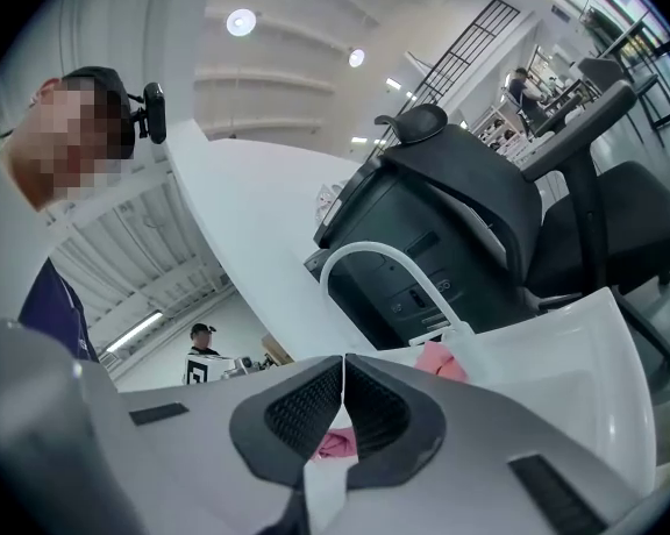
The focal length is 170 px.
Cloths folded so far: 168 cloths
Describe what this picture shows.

A gripper with black fingers is over pink cloth near a white basket, with a black office chair, a white table and people in a large bright indoor space.

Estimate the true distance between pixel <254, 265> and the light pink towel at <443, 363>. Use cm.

65.4

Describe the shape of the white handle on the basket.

A curved arch

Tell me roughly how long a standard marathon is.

About 42.2 kilometres

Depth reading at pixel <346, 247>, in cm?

28.6

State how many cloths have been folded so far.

168 cloths have been folded so far.

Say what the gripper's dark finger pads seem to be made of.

They seem to be made of textured black rubber or soft plastic.

